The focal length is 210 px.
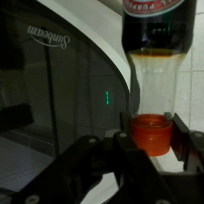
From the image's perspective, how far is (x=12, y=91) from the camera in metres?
0.16

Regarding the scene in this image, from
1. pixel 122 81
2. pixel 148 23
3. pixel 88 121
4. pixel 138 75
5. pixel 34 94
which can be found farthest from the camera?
pixel 122 81

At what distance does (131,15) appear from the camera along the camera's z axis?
0.12 m

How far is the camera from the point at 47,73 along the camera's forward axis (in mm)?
183

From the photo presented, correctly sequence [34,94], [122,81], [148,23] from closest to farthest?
1. [148,23]
2. [34,94]
3. [122,81]

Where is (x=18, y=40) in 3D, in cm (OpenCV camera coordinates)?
(-6.2, -4.6, 15.8)

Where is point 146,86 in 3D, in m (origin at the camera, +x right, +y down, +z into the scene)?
(0.030, -0.010, 0.139)

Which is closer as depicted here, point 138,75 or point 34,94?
point 138,75

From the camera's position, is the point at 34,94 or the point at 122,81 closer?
the point at 34,94

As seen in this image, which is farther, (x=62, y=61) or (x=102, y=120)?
(x=102, y=120)

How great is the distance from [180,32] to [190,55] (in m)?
0.21

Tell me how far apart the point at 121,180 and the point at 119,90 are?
17.2cm

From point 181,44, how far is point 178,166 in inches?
10.09

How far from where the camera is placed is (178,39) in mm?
122

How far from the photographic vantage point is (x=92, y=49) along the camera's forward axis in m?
0.22

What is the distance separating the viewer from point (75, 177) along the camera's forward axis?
0.10m

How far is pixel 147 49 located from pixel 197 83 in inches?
8.42

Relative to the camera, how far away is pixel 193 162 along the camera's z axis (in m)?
0.11

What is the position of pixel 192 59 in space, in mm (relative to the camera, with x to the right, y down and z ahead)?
(136, -64, 308)

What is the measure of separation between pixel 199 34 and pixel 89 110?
0.20 meters

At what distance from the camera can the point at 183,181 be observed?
89 millimetres

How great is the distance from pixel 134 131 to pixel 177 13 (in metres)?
0.08

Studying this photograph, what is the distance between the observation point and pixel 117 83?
262 mm
